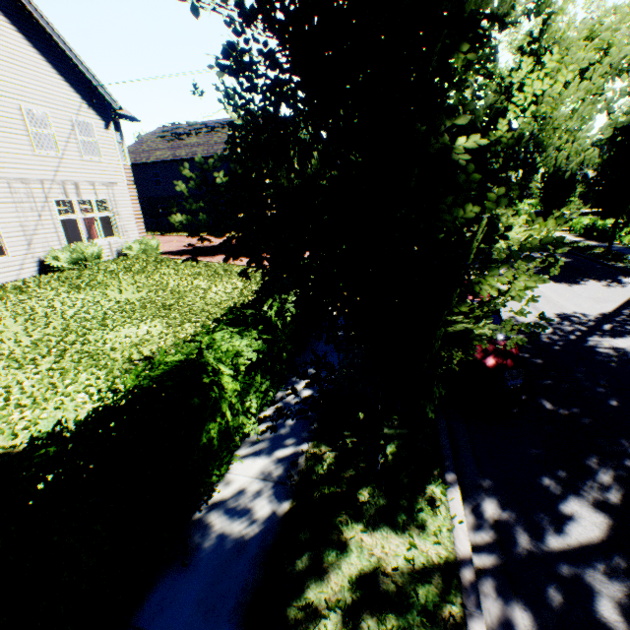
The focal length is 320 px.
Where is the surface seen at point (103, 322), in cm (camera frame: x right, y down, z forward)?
(-608, 21, 907)

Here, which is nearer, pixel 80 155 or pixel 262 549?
pixel 262 549

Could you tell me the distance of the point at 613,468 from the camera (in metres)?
4.40

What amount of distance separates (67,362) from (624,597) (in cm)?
956

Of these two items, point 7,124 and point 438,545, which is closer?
point 438,545

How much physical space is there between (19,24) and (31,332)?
11.9 m

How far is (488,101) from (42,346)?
9988mm

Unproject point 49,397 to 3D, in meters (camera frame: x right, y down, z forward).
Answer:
(-4.96, 1.54, 5.89)

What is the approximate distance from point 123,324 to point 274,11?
880cm

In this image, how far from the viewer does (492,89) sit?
2760 mm

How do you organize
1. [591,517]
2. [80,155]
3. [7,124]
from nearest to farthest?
[591,517] < [7,124] < [80,155]

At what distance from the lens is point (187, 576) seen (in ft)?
10.8

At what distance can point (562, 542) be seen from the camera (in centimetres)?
352

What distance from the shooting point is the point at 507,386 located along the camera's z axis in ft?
17.0

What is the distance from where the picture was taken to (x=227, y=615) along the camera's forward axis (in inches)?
117

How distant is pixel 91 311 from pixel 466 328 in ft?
35.5

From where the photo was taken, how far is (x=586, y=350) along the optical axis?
7527 mm

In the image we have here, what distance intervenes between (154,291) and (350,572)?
11332 millimetres

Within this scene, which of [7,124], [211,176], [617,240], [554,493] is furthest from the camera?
[211,176]

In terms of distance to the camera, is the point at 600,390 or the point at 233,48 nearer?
the point at 233,48

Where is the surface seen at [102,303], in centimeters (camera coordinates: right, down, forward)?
(-697, -37, 1035)

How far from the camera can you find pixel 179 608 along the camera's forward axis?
3.04m

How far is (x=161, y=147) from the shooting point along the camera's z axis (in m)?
35.2
